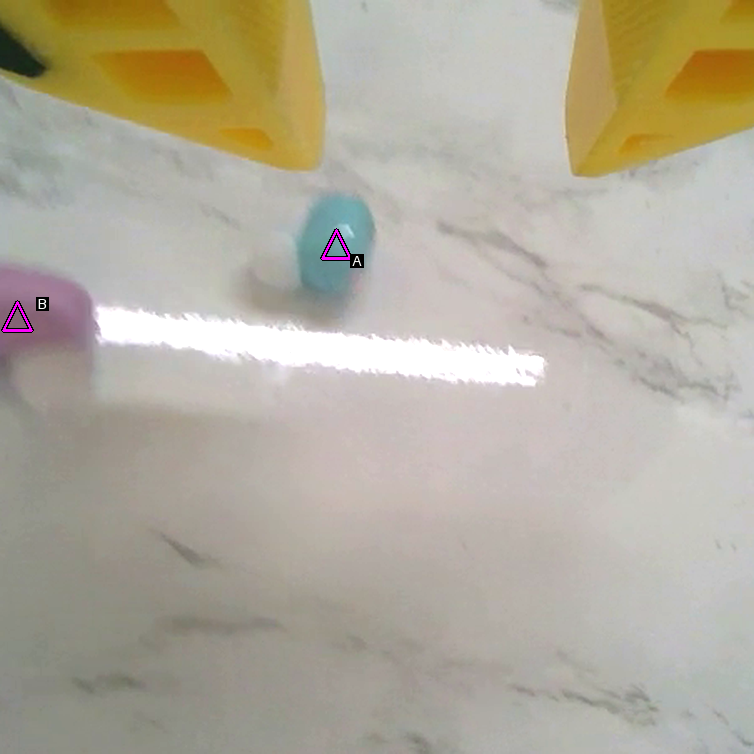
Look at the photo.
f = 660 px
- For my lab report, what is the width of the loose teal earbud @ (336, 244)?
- 0.6 in
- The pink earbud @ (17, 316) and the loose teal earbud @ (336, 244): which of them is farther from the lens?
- the loose teal earbud
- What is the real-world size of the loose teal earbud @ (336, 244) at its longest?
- 0.9 in
